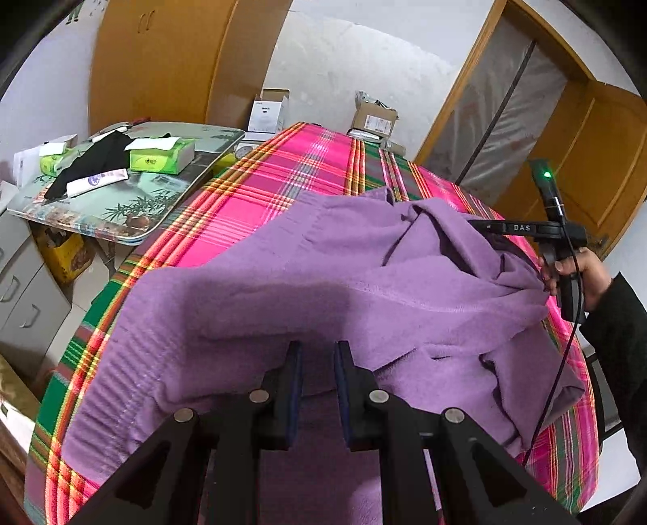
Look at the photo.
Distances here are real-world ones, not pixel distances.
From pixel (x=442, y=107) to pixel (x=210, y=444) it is 152.5 cm.
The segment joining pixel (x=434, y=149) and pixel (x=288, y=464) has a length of 180.1 cm.
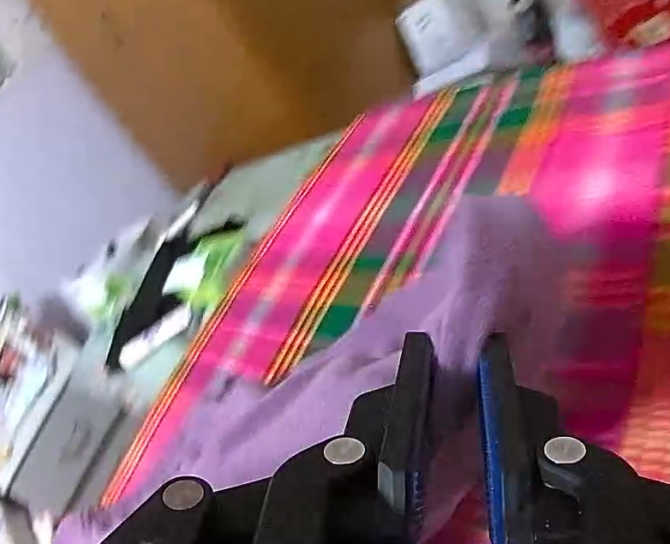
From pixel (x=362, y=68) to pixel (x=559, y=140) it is 96.3 cm.
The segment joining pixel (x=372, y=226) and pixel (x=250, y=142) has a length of 91.3 cm.
